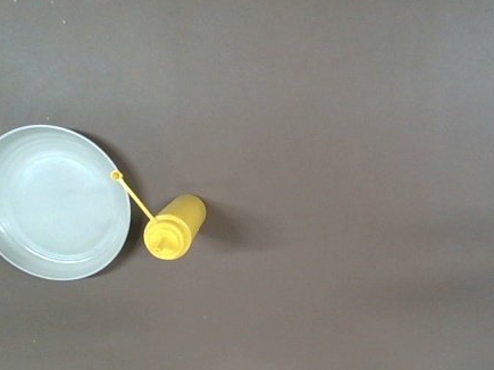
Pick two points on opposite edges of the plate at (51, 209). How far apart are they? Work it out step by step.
Actual size ≈ 19.9 cm
Opposite edges: (19, 128), (80, 278)
Apparent size = sqrt((80 - 19)^2 + (278 - 128)^2) = 162 px
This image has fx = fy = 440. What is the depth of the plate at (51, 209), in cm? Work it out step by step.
Depth = focal length * actual size / apparent size = 440 * 19.9 / 162 = 54.0 cm
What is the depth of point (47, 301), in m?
0.612
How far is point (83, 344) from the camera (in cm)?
63.0
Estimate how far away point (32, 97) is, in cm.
54.0
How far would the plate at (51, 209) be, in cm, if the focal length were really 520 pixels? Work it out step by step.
Depth = focal length * actual size / apparent size = 520 * 19.9 / 162 = 63.9 cm
